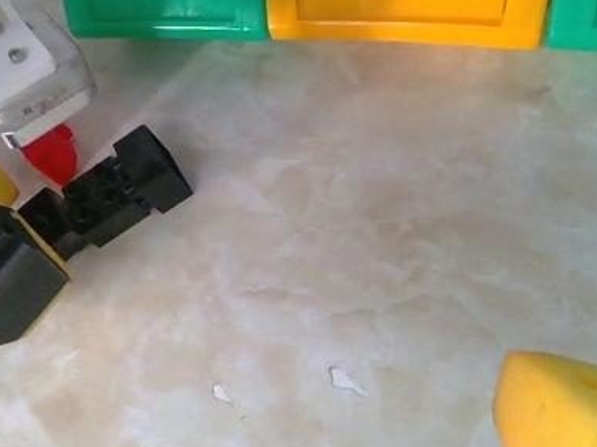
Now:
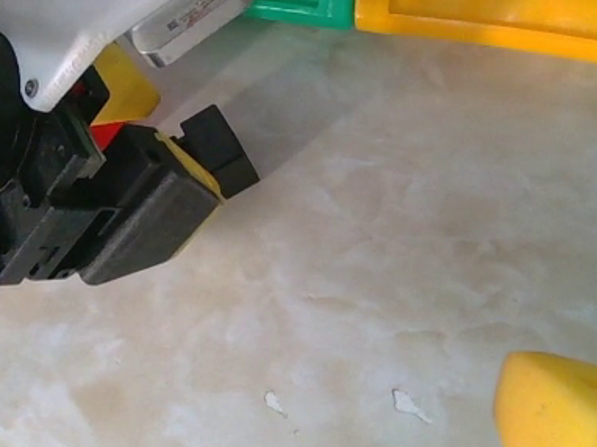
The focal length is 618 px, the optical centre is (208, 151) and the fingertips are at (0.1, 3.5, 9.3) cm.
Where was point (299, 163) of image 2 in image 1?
[233, 168]
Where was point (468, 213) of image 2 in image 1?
[387, 197]
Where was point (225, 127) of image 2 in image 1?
[155, 144]
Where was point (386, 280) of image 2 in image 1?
[318, 267]
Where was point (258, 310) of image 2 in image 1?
[203, 308]
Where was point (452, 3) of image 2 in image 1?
[351, 6]
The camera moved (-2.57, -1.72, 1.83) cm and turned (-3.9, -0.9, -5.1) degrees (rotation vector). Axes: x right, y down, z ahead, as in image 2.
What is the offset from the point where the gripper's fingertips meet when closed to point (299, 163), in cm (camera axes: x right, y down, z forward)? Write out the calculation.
Match in image 1: (233, 168)
Lens distortion: small
Without the rotation = (233, 168) rotated by (3.9, 0.9, 5.1) degrees = (243, 129)
Parallax in x = 243 − 299 = -56 px
Pixels from centre = 243 − 208 = 35 px
Depth = (focal length × move right − pixels from centre × move ahead) ÷ parallax = (618 × (-2.57) − 35 × 1.83) ÷ (-56) = (-1588.26 − 64.05) ÷ (-56) = -1652.31 ÷ (-56) = 29.5 cm
Right of the camera = (x − centre x) × depth ÷ focal length = (299 − 208) × 29.5 ÷ 618 = 4.3 cm
Down from the camera = (y − centre y) × depth ÷ focal length = (163 − 151) × 29.5 ÷ 618 = 0.6 cm
From the fingertips = (right, down, depth) − fingertips = (4.3, 0.6, 29.5) − (0.1, 3.5, 9.3) = (4.2, -2.9, 20.2) cm
If I closed now, would that point be between the fingertips? no
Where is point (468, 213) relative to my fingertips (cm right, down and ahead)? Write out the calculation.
Match in image 1: (387, 197)
Lens distortion: small
Without the rotation = (387, 197) rotated by (3.9, 0.9, 5.1) degrees = (394, 171)
Parallax in x = 394 − 468 = -74 px
Pixels from centre = 394 − 208 = 186 px
Depth = (focal length × move right − pixels from centre × move ahead) ÷ parallax = (618 × (-2.57) − 186 × 1.83) ÷ (-74) = (-1588.26 − 340.38) ÷ (-74) = -1928.64 ÷ (-74) = 26.1 cm
Right of the camera = (x − centre x) × depth ÷ focal length = (468 − 208) × 26.1 ÷ 618 = 11.0 cm
Down from the camera = (y − centre y) × depth ÷ focal length = (213 − 151) × 26.1 ÷ 618 = 2.6 cm
From the fingertips = (right, down, depth) − fingertips = (11.0, 2.6, 26.1) − (0.1, 3.5, 9.3) = (10.9, -0.9, 16.8) cm
If I closed now, would that point be between the fingertips? no
